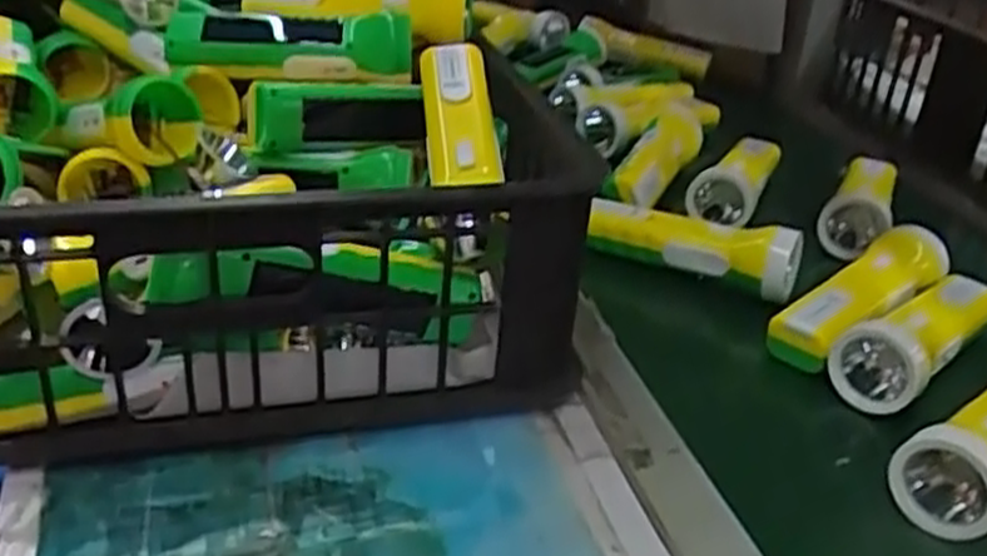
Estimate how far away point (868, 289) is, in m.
0.61
